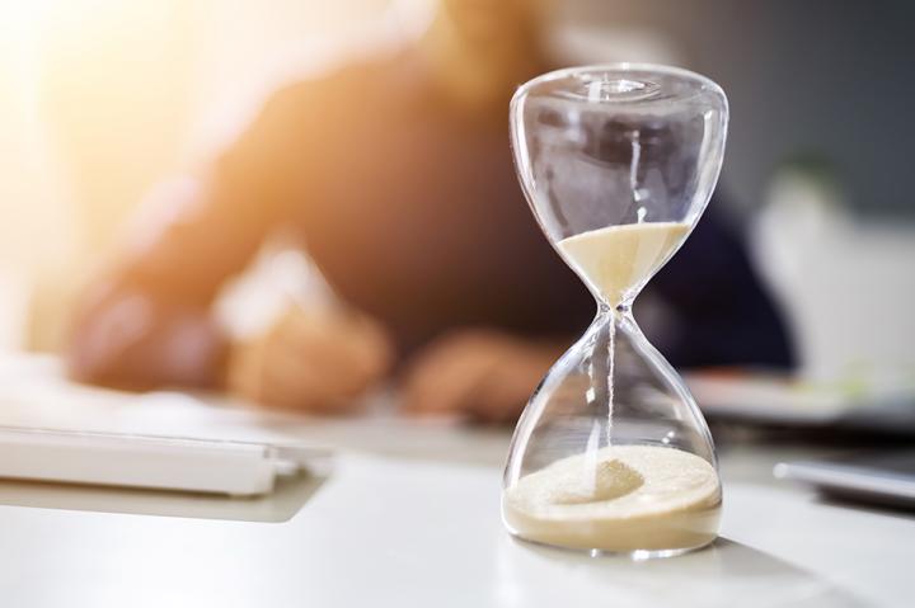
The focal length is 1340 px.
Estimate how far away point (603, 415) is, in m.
0.417
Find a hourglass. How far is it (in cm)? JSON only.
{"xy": [613, 380], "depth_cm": 42.2}
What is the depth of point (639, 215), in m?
0.412
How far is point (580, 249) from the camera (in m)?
0.415
